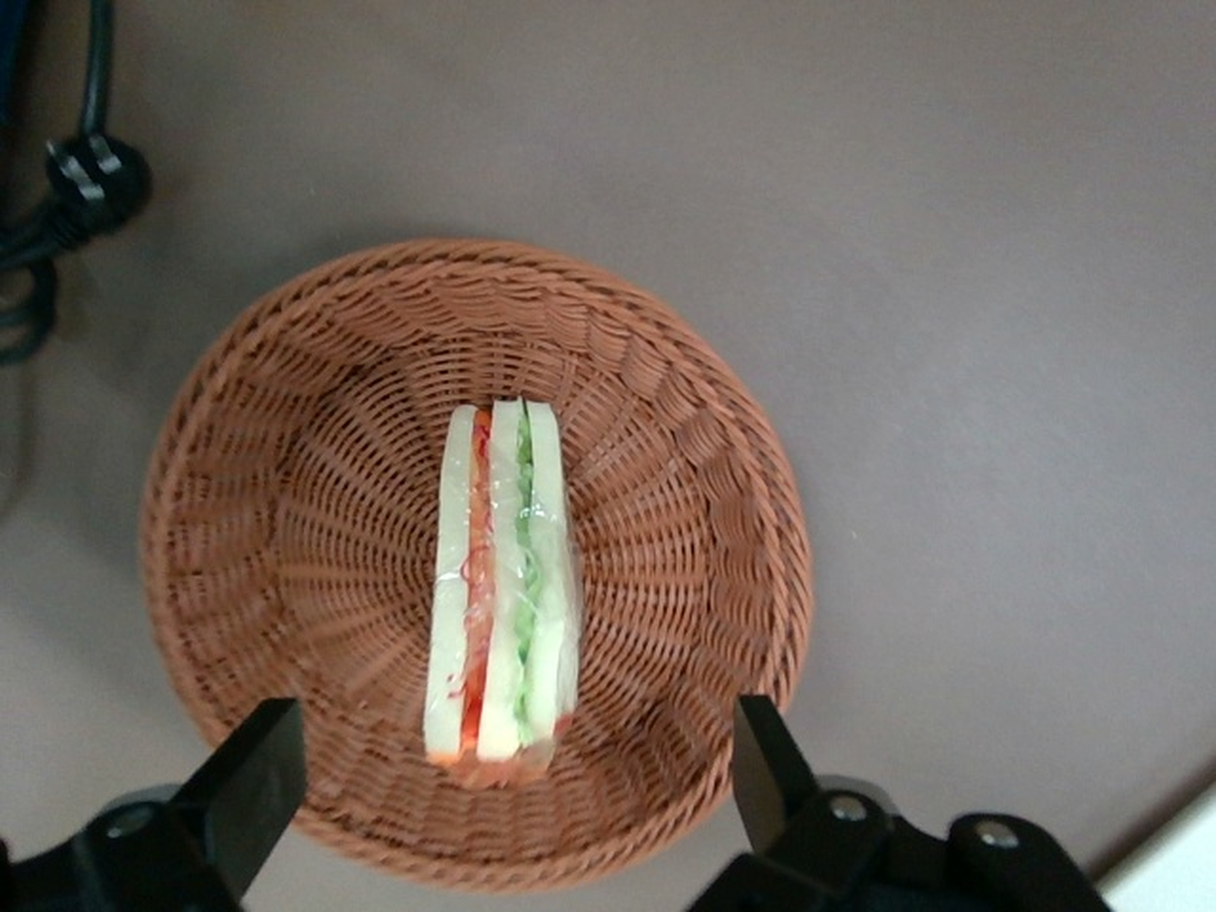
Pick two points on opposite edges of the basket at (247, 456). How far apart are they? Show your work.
Actual span ~ 28.9 cm
Edges: (228, 328), (727, 796)
Span in pixels = sqrt((727 - 228)**2 + (796 - 328)**2) = 684 px
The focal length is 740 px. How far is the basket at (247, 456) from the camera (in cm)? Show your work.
Distance = focal length * actual span / span in pixels = 740 * 28.9 / 684 = 31.3 cm
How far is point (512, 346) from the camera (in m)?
0.335
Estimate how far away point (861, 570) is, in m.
0.355
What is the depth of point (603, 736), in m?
0.372
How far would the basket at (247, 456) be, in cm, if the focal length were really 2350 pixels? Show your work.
Distance = focal length * actual span / span in pixels = 2350 * 28.9 / 684 = 99.3 cm
